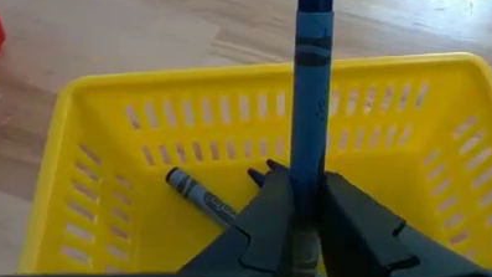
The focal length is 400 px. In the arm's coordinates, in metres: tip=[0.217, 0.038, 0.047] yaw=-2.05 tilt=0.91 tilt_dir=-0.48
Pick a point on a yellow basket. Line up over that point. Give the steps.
Yellow basket: at (451, 122)
Going straight down, the gripper lands at: (312, 190)
Gap right in the picture ≈ 0.060 m
Gap up in the picture ≈ 0.041 m
Picture right, in the arm's axes = (cos(yaw), sin(yaw)) = (cos(-2.05), sin(-2.05)) = (-0.461, -0.887)
Picture up, in the arm's axes = (-sin(yaw), cos(yaw)) = (0.887, -0.461)
Move = gap right × picture right + gap up × picture up = 0.060 × (-0.461, -0.887) + 0.041 × (0.887, -0.461) = (0.009, -0.072) m
Target = tip + move = (0.217, 0.038) + (0.009, -0.072) = (0.226, -0.034) m
Distance to move = √(0.009² + (-0.072)²) = 0.073 m
Already lined up (within 0.02 m)? 0.073 ≥ 0.02, so no
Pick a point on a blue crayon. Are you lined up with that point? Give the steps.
Blue crayon: at (309, 83)
Going straight down, the gripper lands at: (312, 190)
Gap right in the picture ≈ -0.002 m
Gap up in the picture ≈ 0.014 m
Picture right, in the arm's axes = (cos(yaw), sin(yaw)) = (cos(-2.05), sin(-2.05)) = (-0.461, -0.887)
Picture up, in the arm's axes = (-sin(yaw), cos(yaw)) = (0.887, -0.461)
Move = gap right × picture right + gap up × picture up = -0.002 × (-0.461, -0.887) + 0.014 × (0.887, -0.461) = (0.013, -0.005) m
Target = tip + move = (0.217, 0.038) + (0.013, -0.005) = (0.230, 0.033) m
Distance to move = √(0.013² + (-0.005)²) = 0.014 m
Lined up (within 0.02 m)? 0.014 < 0.02, so yes
